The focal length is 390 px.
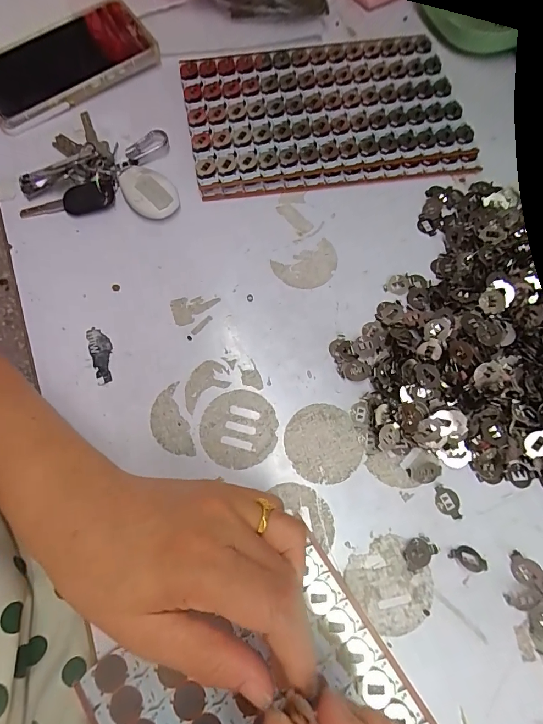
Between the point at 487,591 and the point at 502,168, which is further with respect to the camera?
the point at 502,168

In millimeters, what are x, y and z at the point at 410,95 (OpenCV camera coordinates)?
(128, -245, 358)

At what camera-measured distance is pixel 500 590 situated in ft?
0.794

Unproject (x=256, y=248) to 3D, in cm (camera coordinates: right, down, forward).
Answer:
(-1.2, -9.3, 31.8)

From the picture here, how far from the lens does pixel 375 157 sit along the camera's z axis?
33.8cm

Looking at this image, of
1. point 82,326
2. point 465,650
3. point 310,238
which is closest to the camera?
point 465,650

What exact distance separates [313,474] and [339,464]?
0.019 meters

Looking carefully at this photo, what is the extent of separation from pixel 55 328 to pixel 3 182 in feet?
0.508

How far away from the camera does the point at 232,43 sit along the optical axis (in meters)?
0.394

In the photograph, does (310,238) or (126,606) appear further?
(310,238)

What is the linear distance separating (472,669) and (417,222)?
314 mm

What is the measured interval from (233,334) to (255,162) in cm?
15.5

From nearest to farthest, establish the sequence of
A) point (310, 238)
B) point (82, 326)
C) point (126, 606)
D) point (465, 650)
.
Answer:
point (126, 606) < point (465, 650) < point (82, 326) < point (310, 238)

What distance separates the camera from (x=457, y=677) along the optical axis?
0.227 meters

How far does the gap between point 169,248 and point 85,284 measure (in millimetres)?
71

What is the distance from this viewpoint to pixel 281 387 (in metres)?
0.284

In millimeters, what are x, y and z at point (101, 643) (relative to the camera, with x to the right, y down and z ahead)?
(-100, 166, 230)

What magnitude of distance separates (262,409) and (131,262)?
16.1 cm

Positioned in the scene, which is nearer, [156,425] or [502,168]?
[156,425]

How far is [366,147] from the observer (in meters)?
0.338

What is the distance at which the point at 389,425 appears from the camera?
0.264 meters

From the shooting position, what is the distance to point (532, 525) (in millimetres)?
254

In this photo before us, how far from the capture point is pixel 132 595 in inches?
6.23
